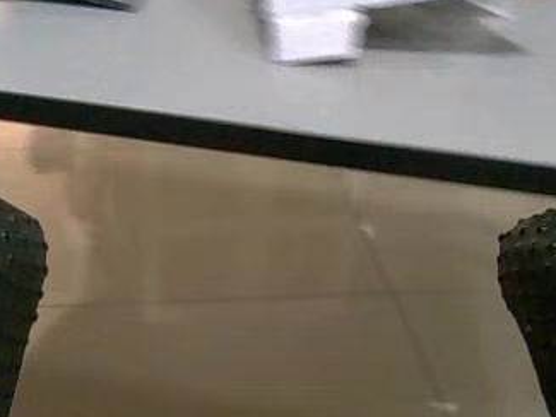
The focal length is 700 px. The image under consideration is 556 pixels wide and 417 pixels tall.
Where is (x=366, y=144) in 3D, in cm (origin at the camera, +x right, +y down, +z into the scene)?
(3.5, -2.6, 28.4)

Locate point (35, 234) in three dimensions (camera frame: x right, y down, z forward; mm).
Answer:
(-37, 4, 105)

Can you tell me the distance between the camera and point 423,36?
0.36m

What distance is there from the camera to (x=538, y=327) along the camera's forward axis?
3.80 inches

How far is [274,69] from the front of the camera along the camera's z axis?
12.86 inches

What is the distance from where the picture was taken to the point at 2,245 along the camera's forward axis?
0.281ft

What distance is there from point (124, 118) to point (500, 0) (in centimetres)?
24.0

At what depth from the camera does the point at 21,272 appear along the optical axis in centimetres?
9.0

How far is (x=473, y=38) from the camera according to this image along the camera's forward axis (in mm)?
367

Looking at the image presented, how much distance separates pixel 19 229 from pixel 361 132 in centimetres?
20.5

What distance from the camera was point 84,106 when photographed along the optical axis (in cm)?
29.3

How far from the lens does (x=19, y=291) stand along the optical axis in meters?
0.09

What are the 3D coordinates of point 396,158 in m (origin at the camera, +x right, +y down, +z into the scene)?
(0.048, -0.021, 0.287)

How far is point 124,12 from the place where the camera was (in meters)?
0.37
